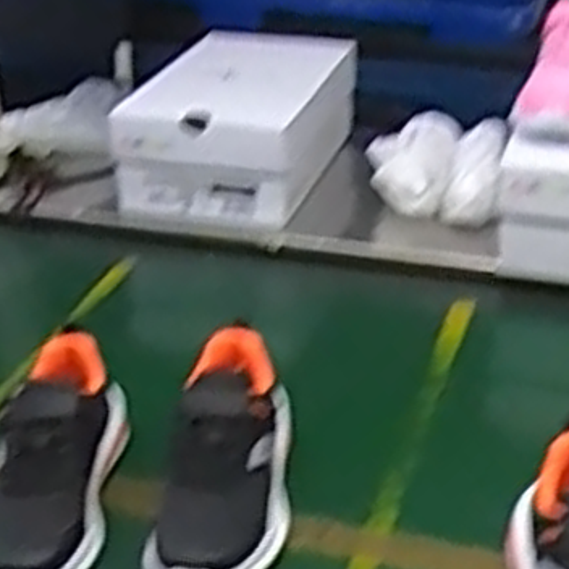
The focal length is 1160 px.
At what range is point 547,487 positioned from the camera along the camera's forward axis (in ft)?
2.516

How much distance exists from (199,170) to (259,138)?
0.285 feet

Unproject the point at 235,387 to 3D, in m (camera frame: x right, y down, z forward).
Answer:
(-0.035, 0.074, 0.834)

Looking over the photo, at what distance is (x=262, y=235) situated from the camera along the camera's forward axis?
121.3 cm

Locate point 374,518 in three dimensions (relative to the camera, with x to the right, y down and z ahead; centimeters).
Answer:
(6.6, 17.1, 84.9)

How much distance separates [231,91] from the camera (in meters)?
1.284

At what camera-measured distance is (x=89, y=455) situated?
2.681 ft

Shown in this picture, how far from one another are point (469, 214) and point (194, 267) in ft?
0.985

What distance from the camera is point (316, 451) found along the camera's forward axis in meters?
1.286

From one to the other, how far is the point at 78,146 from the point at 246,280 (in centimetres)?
29.2

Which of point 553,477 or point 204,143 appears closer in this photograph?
point 553,477

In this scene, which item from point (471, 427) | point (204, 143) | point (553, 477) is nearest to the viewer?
point (553, 477)

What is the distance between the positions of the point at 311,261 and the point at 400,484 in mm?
405

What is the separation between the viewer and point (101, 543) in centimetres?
81.9

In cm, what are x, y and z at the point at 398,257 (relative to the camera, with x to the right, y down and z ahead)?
(12.1, -2.8, 122.3)

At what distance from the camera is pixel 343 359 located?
4.153 feet

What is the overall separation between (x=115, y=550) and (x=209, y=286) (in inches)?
18.55

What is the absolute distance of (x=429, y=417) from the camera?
0.968 metres

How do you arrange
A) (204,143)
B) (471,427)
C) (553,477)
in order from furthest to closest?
(204,143), (471,427), (553,477)

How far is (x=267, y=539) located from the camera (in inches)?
31.37

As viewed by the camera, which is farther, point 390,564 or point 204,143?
point 204,143

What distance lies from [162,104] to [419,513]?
0.570 meters
